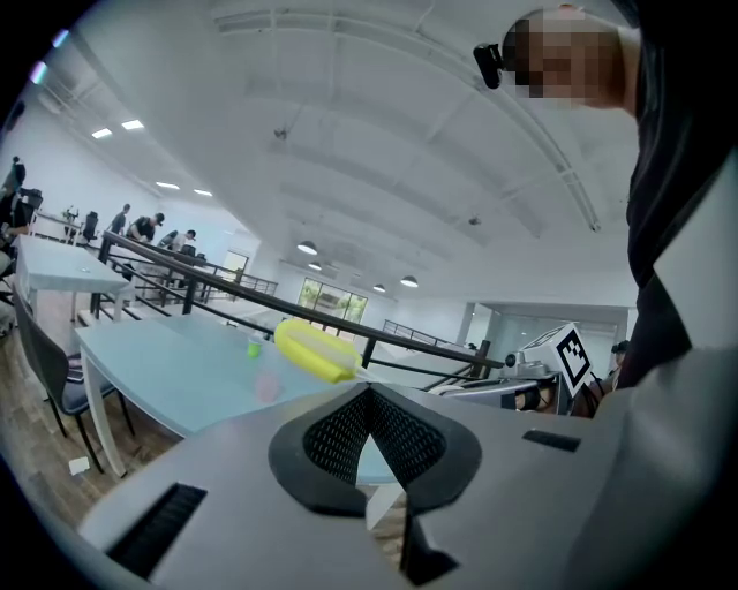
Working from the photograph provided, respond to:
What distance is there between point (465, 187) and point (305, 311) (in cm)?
333.8

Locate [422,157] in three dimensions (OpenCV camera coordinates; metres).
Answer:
(0.897, -2.272, 2.340)

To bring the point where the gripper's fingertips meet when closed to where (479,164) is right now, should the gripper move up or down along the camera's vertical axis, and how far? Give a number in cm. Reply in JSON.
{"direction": "up", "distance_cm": 208.1}

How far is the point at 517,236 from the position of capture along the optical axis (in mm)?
3117

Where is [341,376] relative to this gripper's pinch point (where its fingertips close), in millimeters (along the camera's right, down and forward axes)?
(-33, 25, 49)

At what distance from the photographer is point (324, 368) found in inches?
6.35

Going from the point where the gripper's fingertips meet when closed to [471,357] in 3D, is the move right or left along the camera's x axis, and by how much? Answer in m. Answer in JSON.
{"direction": "right", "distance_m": 1.018}

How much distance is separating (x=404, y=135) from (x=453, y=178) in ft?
3.705

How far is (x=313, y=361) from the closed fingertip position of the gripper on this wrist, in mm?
85

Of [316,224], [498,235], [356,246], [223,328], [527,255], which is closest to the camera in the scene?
[223,328]

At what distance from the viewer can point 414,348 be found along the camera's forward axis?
1368 mm

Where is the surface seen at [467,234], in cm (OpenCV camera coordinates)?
(245.6, -151.4, 382.3)

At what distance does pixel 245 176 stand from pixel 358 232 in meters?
3.339

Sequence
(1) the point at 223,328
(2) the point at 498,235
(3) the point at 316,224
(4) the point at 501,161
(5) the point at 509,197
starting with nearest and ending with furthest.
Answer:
(1) the point at 223,328, (4) the point at 501,161, (5) the point at 509,197, (2) the point at 498,235, (3) the point at 316,224

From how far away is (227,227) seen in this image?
169.61 inches

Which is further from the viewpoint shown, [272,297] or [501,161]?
[501,161]

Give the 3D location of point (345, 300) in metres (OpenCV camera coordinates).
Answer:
(-0.872, 0.173, 6.730)

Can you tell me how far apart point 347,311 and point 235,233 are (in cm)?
473.9

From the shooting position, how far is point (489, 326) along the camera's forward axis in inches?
169.53

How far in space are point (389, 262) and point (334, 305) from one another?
2.645 meters

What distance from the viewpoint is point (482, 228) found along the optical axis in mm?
3433

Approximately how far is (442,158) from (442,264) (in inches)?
147.80

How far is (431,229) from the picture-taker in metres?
4.168

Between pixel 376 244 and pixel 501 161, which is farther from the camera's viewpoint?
pixel 376 244

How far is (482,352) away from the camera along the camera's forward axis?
3.351 m

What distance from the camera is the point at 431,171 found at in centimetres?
255.3

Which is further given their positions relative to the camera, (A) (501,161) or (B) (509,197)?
(B) (509,197)
